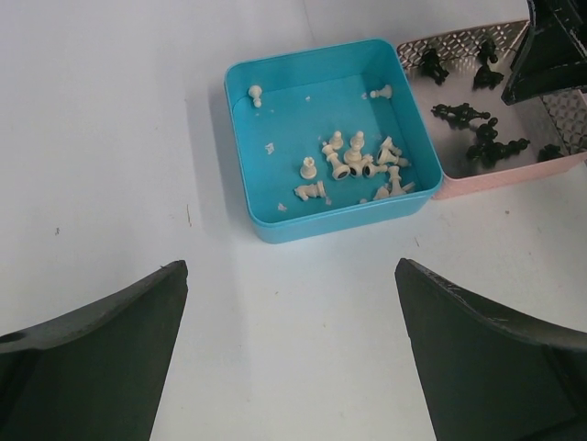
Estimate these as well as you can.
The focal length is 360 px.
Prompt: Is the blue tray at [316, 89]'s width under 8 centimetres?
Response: no

